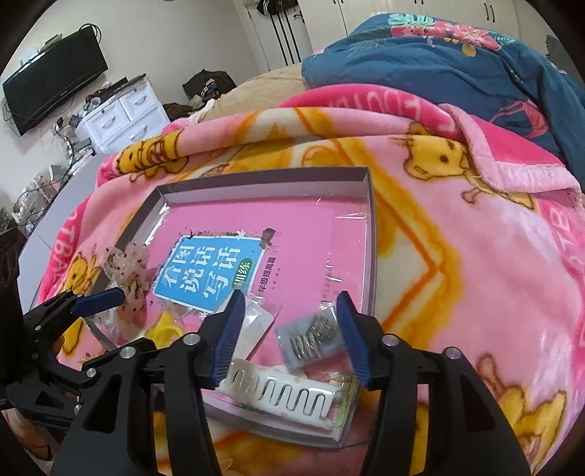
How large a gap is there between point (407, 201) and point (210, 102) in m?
0.901

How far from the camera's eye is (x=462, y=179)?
19.9 cm

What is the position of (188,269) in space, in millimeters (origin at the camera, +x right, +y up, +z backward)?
(-108, -30, -220)

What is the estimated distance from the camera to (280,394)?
0.104 m

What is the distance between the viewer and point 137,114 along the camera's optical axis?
1.012 m

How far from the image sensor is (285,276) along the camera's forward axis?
7.54 inches

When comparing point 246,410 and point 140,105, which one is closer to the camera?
point 246,410

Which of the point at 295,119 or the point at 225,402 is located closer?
the point at 225,402

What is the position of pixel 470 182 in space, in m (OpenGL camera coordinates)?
(0.209, 0.067, -0.192)

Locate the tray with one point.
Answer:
[369,234]

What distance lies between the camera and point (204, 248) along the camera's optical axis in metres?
0.235

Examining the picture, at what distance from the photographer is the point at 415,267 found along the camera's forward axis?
0.539ft

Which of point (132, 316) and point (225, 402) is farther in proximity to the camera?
point (132, 316)

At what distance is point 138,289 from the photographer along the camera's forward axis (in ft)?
0.653

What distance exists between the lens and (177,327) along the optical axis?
0.159 meters

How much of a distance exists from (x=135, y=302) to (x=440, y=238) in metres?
0.304

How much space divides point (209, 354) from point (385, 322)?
12.8 cm

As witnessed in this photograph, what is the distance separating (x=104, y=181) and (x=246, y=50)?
9.973 feet
